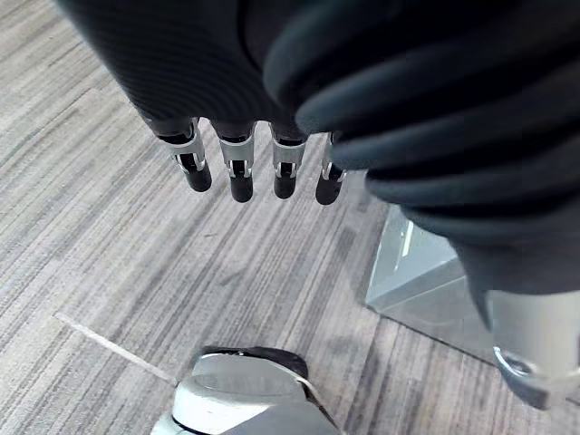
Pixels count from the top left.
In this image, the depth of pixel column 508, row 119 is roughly 6.8 centimetres.
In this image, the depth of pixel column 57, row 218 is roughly 53.3 centimetres.
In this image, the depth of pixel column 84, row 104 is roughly 65.5 centimetres.
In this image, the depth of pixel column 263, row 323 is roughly 48.6 centimetres.
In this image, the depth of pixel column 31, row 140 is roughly 59.9 centimetres.
